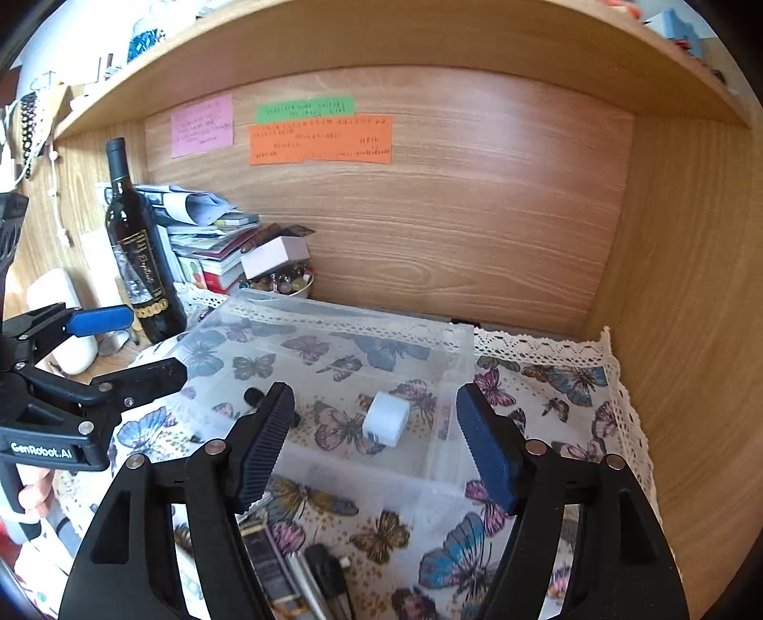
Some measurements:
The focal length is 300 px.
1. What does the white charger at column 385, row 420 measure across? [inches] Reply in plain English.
Approximately 1.3 inches.
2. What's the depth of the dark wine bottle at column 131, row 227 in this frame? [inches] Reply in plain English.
Somewhere near 10.0 inches.
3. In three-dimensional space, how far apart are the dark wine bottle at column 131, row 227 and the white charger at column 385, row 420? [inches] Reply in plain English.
Somewhere around 14.1 inches.
